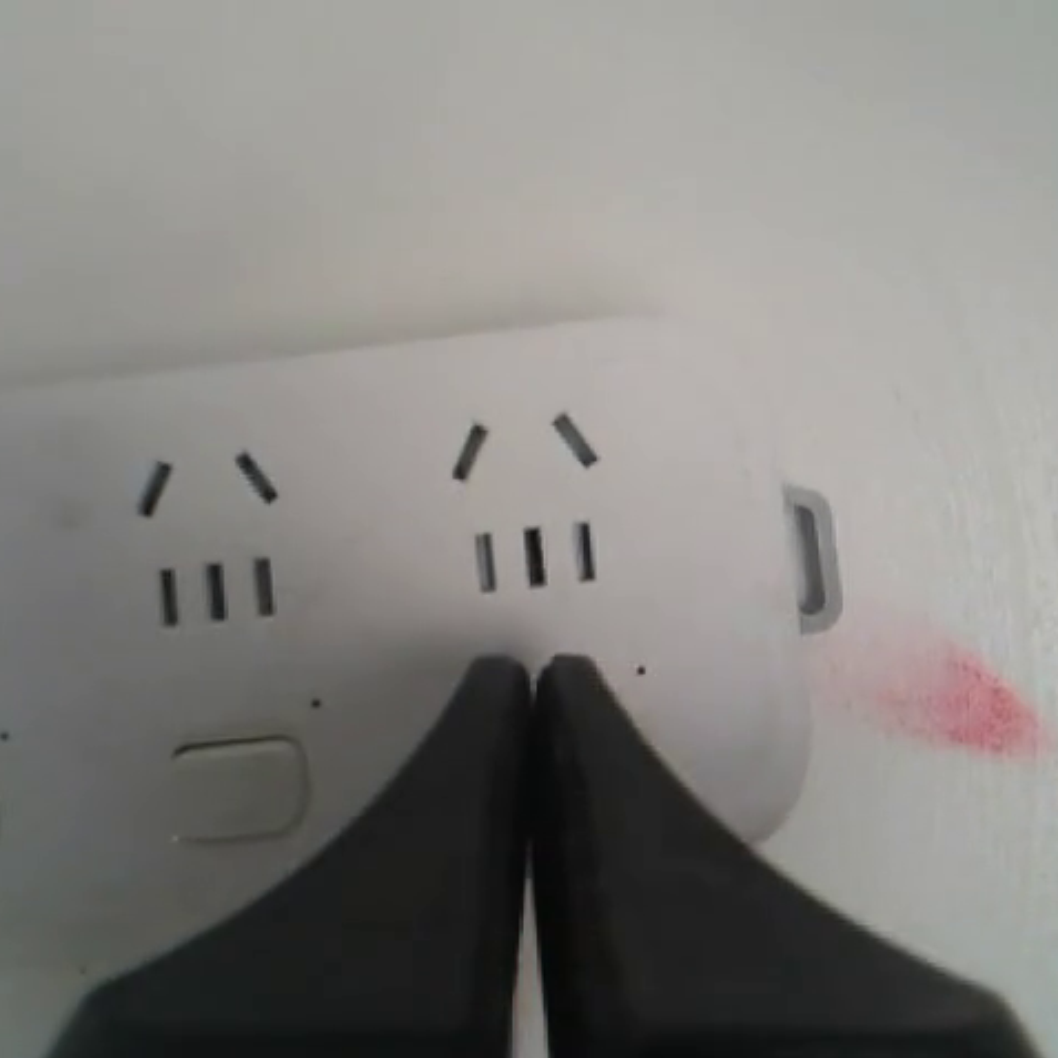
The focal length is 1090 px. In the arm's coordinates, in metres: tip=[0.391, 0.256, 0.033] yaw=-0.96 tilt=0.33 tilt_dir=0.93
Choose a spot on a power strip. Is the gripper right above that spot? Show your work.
Power strip: pixel (143, 626)
Where the gripper would land: (553, 699)
Gap right in the picture ~ -0.053 m
Gap up in the picture ~ 0.014 m
Picture right, in the arm's axes = (cos(yaw), sin(yaw)) = (cos(-0.96), sin(-0.96)) = (0.574, -0.819)
Picture up, in the arm's axes = (-sin(yaw), cos(yaw)) = (0.819, 0.574)
Move = gap right * picture right + gap up * picture up = -0.053 * (0.574, -0.819) + 0.014 * (0.819, 0.574) = (-0.019, 0.051) m
Target = tip + move = (0.391, 0.256) + (-0.019, 0.051) = (0.372, 0.307) m
Length of the move = sqrt((-0.019)**2 + 0.051**2) = 0.054 m
Lined up (within 0.02 m)? 0.054 >= 0.02, so no
